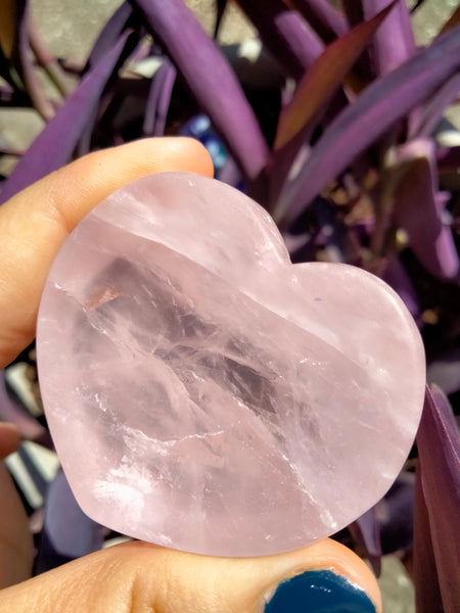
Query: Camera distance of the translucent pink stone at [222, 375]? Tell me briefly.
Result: That's 4.8 inches.
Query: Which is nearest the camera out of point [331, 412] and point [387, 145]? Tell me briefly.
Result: I'd say point [331, 412].
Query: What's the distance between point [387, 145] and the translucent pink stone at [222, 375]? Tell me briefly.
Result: My estimate is 2.2 inches.
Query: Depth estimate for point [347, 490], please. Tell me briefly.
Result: About 4.6 inches from the camera.
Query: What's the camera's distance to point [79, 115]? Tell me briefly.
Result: The camera is 5.9 inches from point [79, 115].
